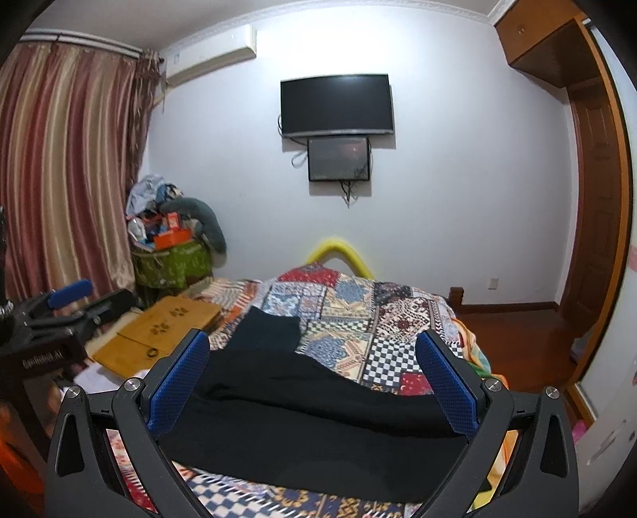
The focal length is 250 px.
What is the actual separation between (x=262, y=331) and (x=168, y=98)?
7.310 feet

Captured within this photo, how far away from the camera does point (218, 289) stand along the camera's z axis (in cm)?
119.3

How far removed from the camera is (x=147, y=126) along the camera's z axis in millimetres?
1610

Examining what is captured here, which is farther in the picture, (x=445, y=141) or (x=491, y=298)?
(x=491, y=298)

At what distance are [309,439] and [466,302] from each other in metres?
1.85

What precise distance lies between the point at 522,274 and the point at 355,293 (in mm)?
1713

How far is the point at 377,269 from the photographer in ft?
5.69

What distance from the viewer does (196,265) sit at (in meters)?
1.70

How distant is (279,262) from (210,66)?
176.0 centimetres

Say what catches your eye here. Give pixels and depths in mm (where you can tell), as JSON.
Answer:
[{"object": "air conditioner", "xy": [211, 59]}, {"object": "quilt", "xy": [358, 319], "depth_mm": 775}]

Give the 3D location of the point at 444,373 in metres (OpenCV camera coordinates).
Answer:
(0.055, 0.045, 0.084)

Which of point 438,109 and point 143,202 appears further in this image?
point 143,202

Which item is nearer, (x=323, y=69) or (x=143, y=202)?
(x=323, y=69)

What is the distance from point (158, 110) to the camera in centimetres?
161.5

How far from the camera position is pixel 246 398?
40.8cm

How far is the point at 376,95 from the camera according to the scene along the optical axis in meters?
1.27

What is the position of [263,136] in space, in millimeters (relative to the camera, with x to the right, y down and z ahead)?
(-348, -923, 1573)

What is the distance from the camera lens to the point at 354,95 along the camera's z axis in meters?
1.30
